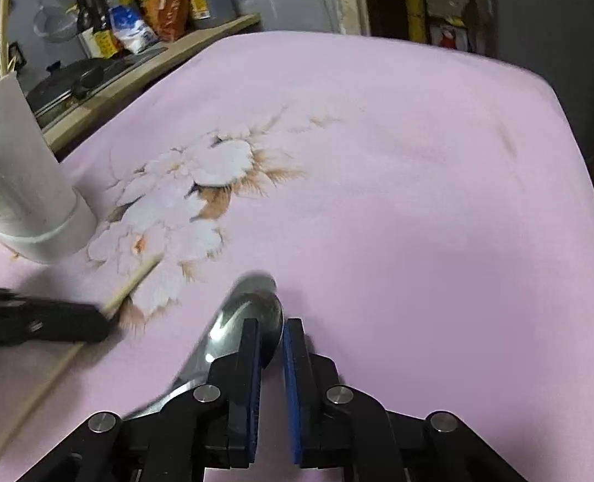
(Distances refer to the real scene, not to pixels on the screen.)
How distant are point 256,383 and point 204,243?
111mm

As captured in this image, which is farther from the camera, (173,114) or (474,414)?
(173,114)

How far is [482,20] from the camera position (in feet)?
3.15

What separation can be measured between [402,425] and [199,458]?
0.159 ft

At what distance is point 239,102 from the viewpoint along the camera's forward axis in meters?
0.29

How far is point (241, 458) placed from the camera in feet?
0.21

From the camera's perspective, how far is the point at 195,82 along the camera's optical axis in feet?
1.18

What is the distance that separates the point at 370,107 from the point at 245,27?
25.46 inches

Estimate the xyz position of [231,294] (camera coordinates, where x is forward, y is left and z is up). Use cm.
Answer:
(15.0, 2.9, -2.4)

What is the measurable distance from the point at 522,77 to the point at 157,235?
1.222ft

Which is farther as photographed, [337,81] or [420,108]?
[337,81]

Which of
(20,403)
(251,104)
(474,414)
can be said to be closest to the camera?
(474,414)

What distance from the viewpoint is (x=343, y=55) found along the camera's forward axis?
1.086 feet

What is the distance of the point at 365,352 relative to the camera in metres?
0.12

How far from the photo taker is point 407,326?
0.13 metres

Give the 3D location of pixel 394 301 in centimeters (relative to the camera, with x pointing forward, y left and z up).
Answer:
(13.5, -4.1, -2.5)

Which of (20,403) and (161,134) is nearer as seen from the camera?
(20,403)

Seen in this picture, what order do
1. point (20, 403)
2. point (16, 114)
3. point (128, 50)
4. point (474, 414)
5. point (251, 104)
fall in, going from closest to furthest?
point (474, 414), point (20, 403), point (16, 114), point (251, 104), point (128, 50)

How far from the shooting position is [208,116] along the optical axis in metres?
0.29

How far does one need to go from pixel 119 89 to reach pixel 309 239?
49.3 cm

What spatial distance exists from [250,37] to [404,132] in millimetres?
350

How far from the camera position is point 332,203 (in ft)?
0.61

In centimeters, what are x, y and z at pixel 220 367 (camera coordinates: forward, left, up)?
(8.9, 2.1, -3.6)
